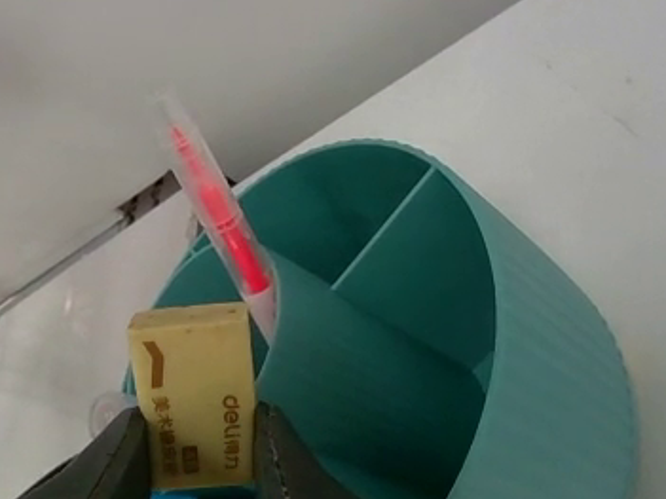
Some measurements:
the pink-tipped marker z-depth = 0.170 metres
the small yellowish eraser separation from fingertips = 0.019 metres
